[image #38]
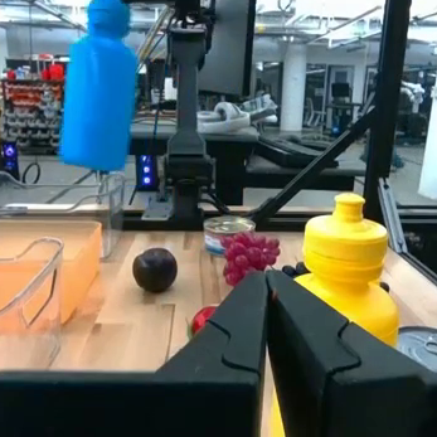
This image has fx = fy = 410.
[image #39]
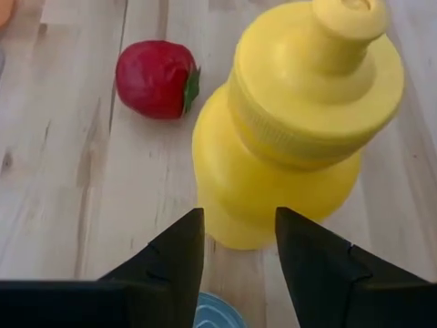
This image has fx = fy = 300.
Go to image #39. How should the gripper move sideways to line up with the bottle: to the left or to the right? right
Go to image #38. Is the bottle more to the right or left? left
